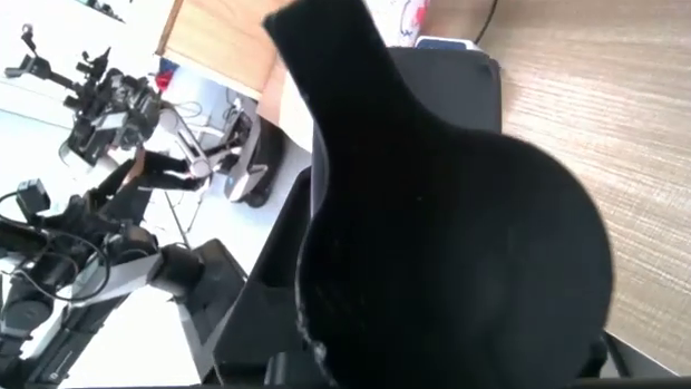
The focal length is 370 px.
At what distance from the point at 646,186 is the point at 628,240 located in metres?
0.049

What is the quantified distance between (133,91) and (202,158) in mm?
529

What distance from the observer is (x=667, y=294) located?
0.914ft

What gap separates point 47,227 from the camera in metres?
0.545

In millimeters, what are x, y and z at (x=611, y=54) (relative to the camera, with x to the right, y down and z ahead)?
(267, -141, 359)

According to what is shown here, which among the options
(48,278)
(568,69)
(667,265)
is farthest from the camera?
(48,278)

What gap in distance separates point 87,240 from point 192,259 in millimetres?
165

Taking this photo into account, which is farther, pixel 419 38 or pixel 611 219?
pixel 419 38

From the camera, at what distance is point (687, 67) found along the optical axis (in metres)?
0.310

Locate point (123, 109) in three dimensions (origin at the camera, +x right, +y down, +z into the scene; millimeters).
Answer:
(-974, -372, 1599)

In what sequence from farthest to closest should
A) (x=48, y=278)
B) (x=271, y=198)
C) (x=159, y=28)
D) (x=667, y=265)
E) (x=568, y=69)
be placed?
1. (x=271, y=198)
2. (x=159, y=28)
3. (x=48, y=278)
4. (x=568, y=69)
5. (x=667, y=265)

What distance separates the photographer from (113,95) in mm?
1616

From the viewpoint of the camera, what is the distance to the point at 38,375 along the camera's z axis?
1.970 ft

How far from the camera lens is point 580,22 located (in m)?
0.391

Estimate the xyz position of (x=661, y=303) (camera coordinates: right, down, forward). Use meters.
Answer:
(0.247, 0.086, 0.279)

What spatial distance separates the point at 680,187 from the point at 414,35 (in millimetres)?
384

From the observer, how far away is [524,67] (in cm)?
42.6

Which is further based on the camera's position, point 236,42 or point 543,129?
point 236,42

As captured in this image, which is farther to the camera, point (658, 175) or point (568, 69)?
point (568, 69)

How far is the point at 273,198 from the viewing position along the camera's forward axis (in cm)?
209.7

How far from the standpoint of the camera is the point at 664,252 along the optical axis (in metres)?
0.287

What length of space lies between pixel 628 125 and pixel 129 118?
1807 mm

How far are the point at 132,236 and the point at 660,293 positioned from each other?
26.20 inches
